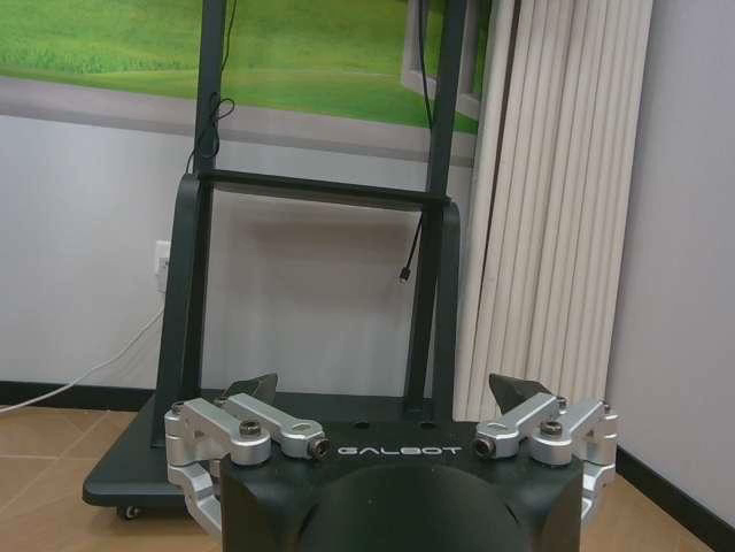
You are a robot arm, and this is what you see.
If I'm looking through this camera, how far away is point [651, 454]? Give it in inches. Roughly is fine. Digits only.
38

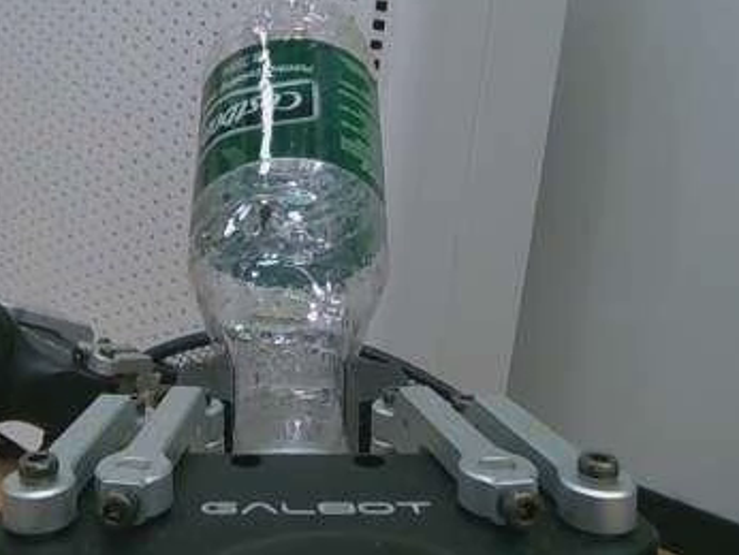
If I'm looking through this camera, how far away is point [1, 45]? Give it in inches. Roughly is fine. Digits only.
33

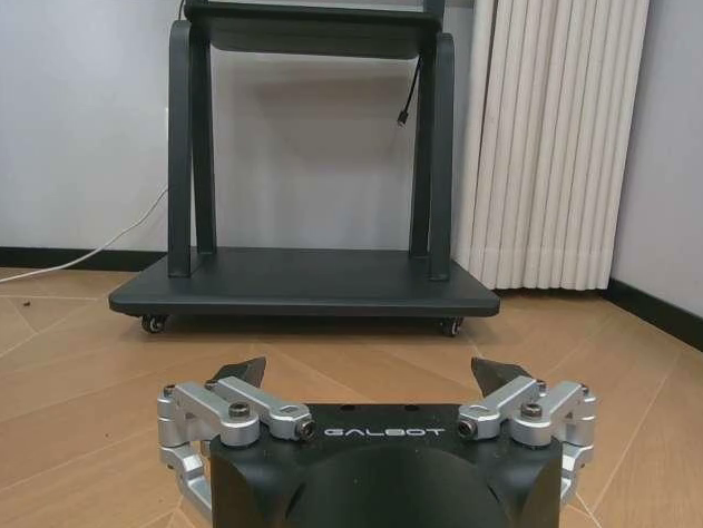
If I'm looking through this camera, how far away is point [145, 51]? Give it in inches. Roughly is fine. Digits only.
42

